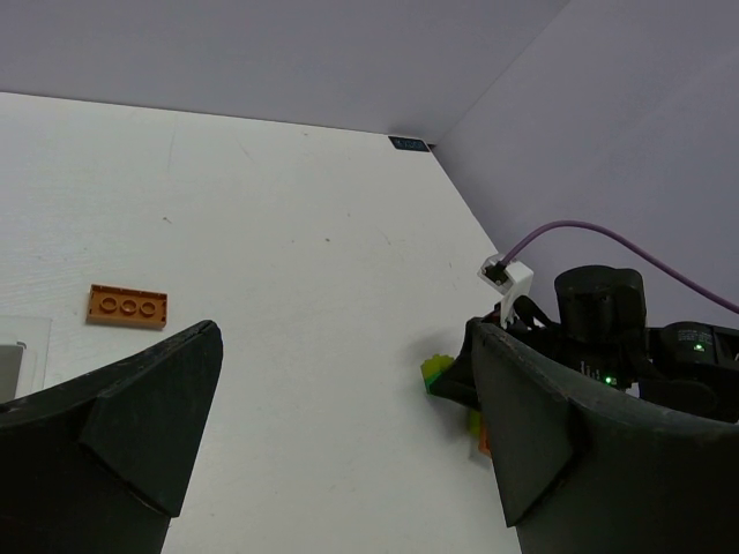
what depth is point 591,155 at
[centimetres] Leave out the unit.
77.9
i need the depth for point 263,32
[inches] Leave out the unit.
21.4
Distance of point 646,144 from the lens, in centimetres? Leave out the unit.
72.0
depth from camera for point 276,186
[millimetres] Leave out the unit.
610
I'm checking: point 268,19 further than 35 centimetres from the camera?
yes
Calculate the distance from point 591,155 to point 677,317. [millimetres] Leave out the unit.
304
